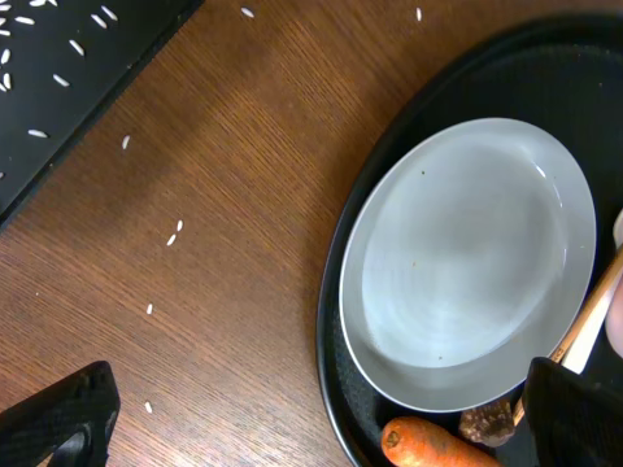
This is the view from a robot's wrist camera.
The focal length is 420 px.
For the shallow black tray near (589, 77) to end up at the orange carrot, does it shift right or left?
left

On which side of the gripper's jaws does the white plate near (469, 260) appear in the photo, left or right?
right

Should the gripper be moved down or up in the picture so that it moves away from the orange carrot?
up

